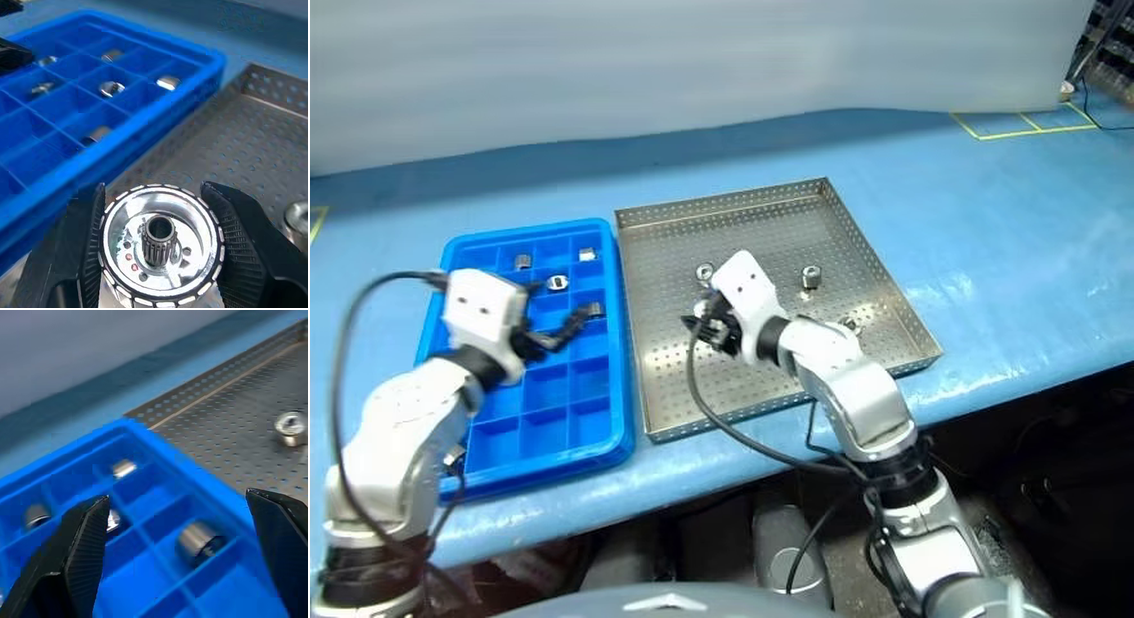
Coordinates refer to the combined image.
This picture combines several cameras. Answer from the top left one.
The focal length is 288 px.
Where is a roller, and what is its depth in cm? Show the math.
Location: (159, 251)
Edge pixels: (100, 249), (223, 254)
Apparent size = √((223 - 100)² + (254 - 249)²) = 123 px
True size ≈ 3.5 cm
Distance = focal length · true size / apparent size = 288 · 3.5 / 123 = 8.2 cm
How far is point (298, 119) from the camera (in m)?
0.319
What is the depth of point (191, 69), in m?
0.348
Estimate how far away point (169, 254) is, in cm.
8.1
